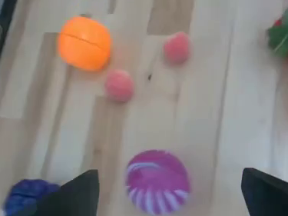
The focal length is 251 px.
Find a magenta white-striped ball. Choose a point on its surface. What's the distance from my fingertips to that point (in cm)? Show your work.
Where the fingertips would meet: pixel (172, 178), depth: about 10.9 cm
Magenta white-striped ball: pixel (158, 182), depth: about 19.0 cm
Ahead = object depth - fingertip depth = 19.0 - 10.9 = 8.1 cm
Right of the fingertips: about -0.3 cm
Down from the fingertips: about 1.7 cm
Straight-line distance = sqrt(ahead^2 + right^2 + down^2) = sqrt(8.1^2 + (-0.3)^2 + 1.7^2) = 8.3 cm
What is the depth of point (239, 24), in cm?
25.1
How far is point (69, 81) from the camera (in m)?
0.281
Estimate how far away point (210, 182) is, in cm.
22.6
